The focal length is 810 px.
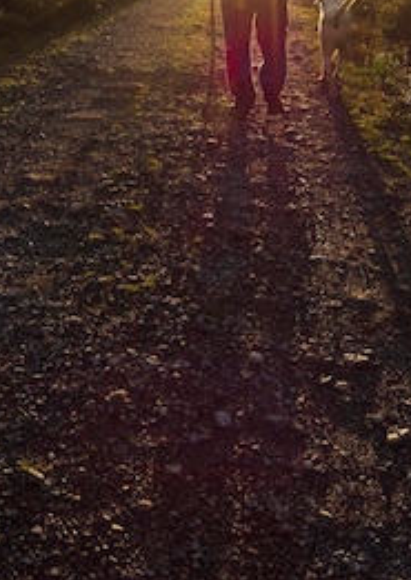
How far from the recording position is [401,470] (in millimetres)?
3781

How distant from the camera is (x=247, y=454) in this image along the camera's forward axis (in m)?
3.84

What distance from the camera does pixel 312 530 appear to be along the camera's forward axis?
11.3 ft

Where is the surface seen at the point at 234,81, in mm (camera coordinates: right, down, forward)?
(332, -2399, 9086)

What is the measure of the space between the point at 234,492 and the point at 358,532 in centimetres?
55

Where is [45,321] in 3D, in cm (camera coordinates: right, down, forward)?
(-94, 17, 489)

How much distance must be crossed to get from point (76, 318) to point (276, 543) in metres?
2.08

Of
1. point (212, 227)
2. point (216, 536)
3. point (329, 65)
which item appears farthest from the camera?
point (329, 65)

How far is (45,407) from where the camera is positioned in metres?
4.11

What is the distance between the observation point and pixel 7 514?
135 inches

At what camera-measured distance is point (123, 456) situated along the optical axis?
378 centimetres

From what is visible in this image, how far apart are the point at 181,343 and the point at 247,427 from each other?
851 mm

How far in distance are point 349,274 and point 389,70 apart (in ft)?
22.4

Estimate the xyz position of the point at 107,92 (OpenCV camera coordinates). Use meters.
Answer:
(-1.29, -2.63, 10.61)

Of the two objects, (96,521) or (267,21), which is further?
(267,21)

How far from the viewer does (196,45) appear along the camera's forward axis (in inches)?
556

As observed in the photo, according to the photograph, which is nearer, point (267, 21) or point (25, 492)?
point (25, 492)

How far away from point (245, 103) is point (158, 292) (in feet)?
14.9

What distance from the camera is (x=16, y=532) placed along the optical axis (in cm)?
334

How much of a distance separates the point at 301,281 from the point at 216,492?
2215 mm

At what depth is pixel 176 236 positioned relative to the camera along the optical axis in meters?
6.13

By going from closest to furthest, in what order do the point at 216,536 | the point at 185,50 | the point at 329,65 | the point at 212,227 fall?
the point at 216,536 < the point at 212,227 < the point at 329,65 < the point at 185,50

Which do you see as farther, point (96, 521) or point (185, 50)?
point (185, 50)
